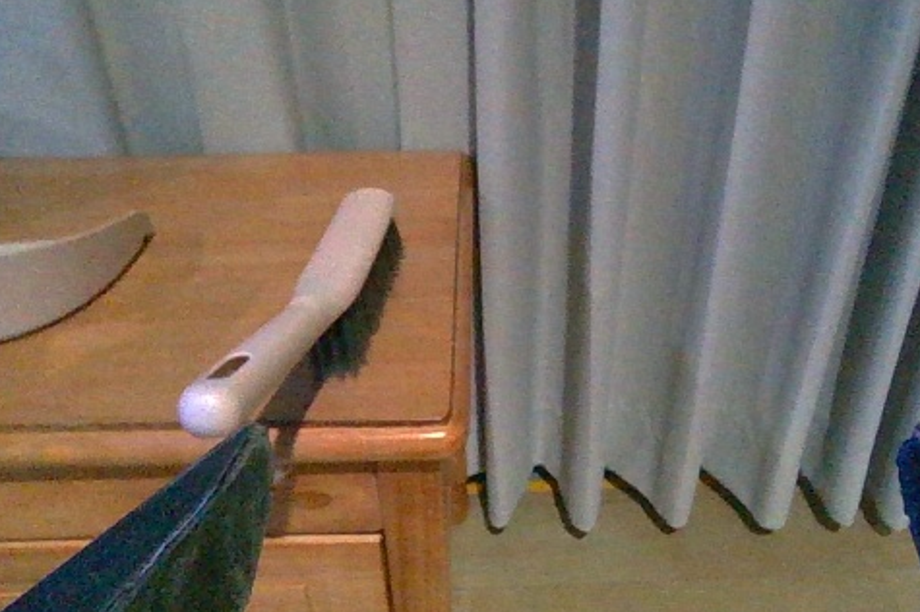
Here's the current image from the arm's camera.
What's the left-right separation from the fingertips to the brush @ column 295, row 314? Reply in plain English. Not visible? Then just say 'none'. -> 12.0 centimeters to the left, more or less.
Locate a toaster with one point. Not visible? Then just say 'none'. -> none
